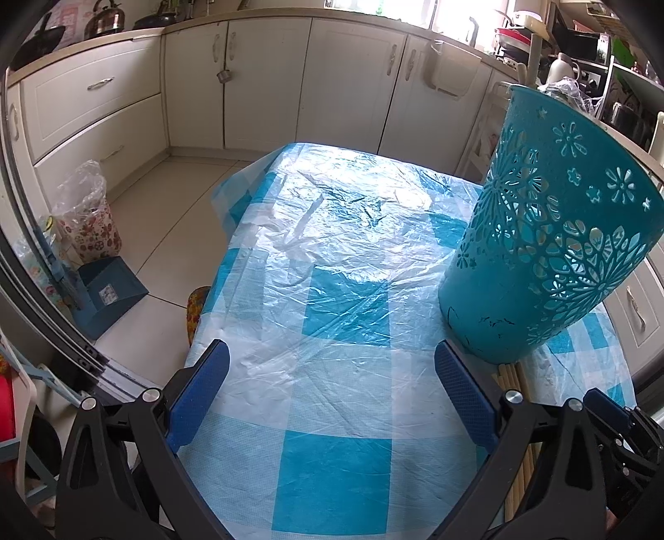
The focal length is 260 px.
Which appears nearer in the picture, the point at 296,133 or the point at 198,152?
the point at 296,133

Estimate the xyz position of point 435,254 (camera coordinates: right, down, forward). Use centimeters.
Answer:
(9.4, -1.4, 21.7)

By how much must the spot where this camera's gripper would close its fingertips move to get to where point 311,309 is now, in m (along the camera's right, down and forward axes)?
(-0.011, -0.010, 0.025)

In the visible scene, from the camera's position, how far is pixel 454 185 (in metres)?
0.332

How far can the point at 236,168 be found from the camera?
3.623 feet

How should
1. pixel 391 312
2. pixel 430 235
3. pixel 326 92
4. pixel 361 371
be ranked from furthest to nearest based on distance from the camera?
pixel 326 92, pixel 430 235, pixel 391 312, pixel 361 371

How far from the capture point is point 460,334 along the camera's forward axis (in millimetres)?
155

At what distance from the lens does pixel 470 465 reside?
3.82 inches

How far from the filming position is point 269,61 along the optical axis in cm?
76.5

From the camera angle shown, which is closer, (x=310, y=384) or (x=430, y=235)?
(x=310, y=384)

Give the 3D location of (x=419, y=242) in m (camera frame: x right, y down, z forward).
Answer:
(0.082, -0.025, 0.225)

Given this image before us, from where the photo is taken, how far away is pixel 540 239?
89 mm

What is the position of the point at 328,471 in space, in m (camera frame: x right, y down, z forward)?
(-0.001, 0.095, 0.093)

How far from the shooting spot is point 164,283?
0.631 meters

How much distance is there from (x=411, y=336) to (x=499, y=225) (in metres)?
0.087

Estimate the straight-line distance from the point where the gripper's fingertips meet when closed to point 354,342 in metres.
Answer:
0.023

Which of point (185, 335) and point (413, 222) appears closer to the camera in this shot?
point (413, 222)

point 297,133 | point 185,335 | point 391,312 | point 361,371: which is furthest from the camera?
point 297,133

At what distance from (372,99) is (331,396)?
105.9 cm

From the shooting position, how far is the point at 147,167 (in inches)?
38.78

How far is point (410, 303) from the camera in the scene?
0.174m

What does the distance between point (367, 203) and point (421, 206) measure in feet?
0.224

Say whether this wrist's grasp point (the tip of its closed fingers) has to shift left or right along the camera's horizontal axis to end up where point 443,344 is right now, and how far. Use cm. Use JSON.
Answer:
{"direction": "right", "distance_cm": 5.1}

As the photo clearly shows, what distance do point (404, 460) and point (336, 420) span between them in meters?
0.043

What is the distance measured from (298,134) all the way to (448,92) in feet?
2.167

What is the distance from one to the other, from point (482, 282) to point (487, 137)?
99.8 cm

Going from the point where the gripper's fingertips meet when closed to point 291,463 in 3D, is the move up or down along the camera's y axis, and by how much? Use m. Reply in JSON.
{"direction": "down", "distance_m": 0.056}
